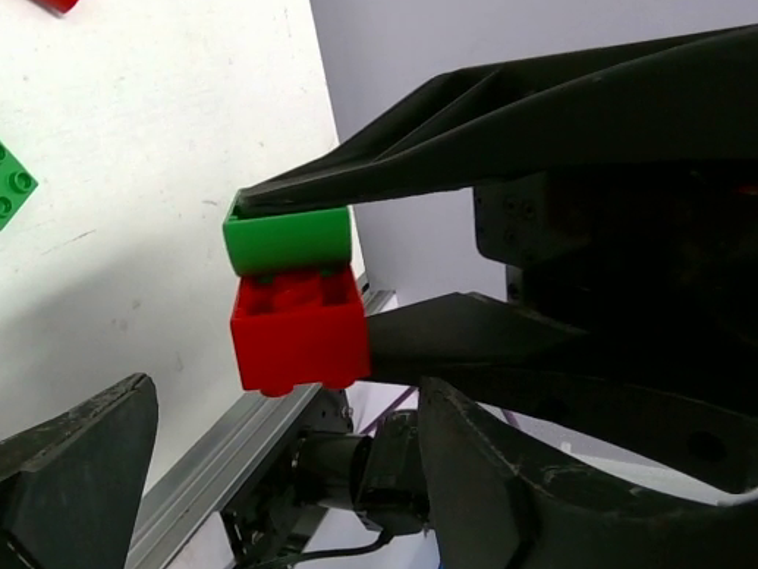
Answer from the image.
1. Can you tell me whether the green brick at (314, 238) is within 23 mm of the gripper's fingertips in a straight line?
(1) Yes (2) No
2
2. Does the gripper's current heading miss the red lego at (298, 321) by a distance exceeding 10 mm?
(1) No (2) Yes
2
